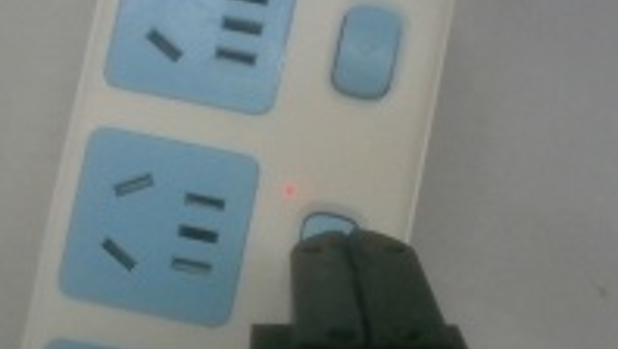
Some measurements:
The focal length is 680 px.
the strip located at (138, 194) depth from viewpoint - 132 millimetres
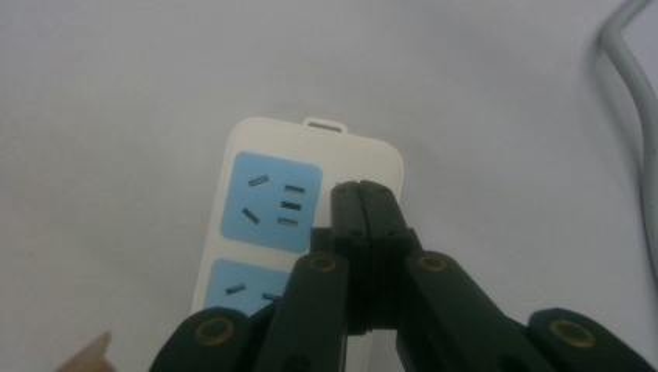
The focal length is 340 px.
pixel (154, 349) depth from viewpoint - 156 millimetres
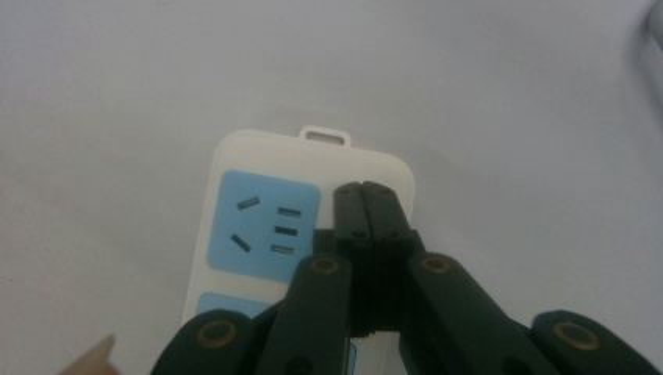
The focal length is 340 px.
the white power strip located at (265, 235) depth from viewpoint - 116 millimetres
